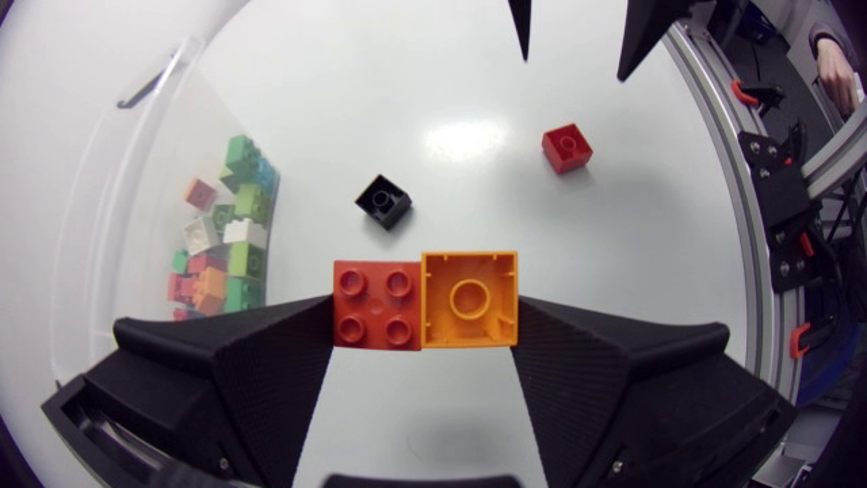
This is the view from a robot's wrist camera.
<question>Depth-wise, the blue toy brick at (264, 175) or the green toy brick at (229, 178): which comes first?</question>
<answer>green toy brick</answer>
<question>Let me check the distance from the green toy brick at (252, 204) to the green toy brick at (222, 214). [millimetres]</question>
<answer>46</answer>
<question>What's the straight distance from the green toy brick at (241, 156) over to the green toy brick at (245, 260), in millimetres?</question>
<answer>91</answer>
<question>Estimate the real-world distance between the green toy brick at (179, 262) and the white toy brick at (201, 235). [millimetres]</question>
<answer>30</answer>
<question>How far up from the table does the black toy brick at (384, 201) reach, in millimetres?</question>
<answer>25</answer>
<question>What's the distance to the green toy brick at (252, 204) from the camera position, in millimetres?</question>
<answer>250</answer>
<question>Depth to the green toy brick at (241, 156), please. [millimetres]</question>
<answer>234</answer>
